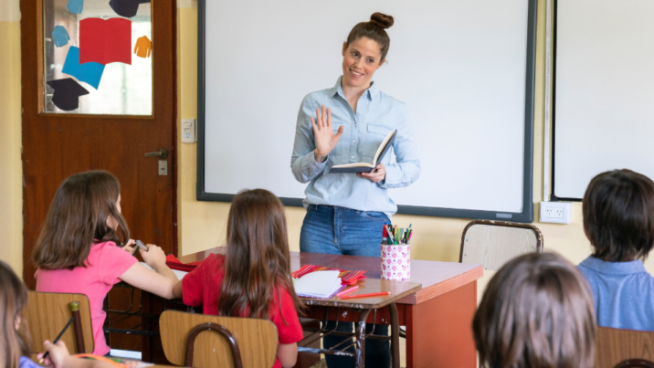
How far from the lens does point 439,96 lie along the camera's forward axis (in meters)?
3.85

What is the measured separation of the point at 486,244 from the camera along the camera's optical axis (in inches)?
147

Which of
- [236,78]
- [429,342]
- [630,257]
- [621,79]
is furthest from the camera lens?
[236,78]

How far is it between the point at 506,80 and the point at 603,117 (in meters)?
0.46

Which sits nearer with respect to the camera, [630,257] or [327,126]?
[630,257]

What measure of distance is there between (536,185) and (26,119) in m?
2.92

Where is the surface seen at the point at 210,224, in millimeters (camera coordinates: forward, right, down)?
(4351, -629, 217)

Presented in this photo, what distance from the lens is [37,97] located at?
15.3ft

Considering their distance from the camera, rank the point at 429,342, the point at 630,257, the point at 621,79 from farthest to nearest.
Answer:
the point at 621,79 > the point at 429,342 > the point at 630,257

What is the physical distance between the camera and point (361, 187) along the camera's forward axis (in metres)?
2.87

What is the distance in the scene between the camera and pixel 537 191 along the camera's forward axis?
375 cm

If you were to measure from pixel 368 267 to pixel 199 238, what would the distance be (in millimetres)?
1872

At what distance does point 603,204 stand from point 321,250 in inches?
50.2

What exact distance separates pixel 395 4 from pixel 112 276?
2126mm

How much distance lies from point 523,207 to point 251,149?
1.41 meters

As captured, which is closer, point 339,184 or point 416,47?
point 339,184

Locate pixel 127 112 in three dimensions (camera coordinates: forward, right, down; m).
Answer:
(4.49, -1.12, -0.40)

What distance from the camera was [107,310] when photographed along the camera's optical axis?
2.71 m

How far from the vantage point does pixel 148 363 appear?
6.04 ft

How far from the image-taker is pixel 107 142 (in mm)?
4527

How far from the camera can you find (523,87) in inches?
146

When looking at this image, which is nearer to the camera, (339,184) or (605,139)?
(339,184)

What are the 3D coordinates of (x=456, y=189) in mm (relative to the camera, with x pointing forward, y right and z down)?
(3867, 619, 26)
